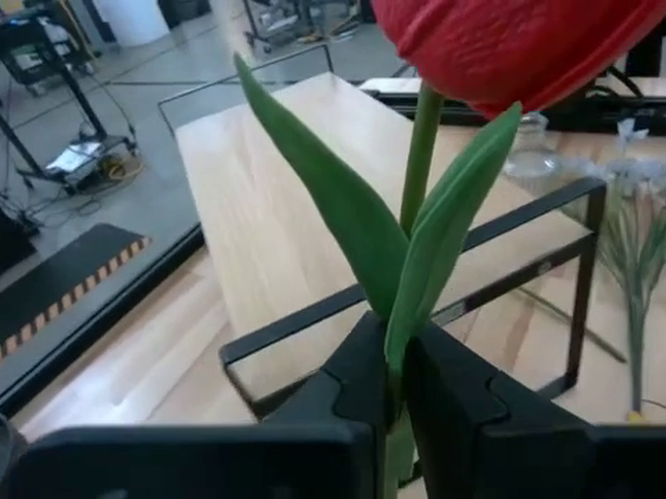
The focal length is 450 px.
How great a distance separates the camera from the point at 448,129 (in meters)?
0.667

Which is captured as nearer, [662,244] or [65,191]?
[662,244]

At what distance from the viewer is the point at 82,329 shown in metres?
0.506

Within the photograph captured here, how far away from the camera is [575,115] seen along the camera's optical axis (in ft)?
1.963

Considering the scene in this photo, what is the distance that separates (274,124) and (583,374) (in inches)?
13.88

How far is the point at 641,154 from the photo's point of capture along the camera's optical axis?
535mm

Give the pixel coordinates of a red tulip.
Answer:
(518, 49)

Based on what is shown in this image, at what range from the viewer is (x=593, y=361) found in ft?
1.156

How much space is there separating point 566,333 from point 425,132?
352mm

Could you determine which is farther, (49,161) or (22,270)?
(49,161)

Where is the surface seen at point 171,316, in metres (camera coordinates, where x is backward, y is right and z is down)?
(-0.528, -0.187, 0.078)

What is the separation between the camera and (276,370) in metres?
0.208

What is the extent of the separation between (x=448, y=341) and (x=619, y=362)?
0.341 metres

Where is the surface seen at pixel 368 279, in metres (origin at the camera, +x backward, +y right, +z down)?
(-0.098, 0.008, 0.007)

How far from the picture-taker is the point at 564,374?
13.15 inches

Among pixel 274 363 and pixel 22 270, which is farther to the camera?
pixel 22 270

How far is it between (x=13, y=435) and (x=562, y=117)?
684mm

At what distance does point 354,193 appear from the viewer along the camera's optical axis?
93mm
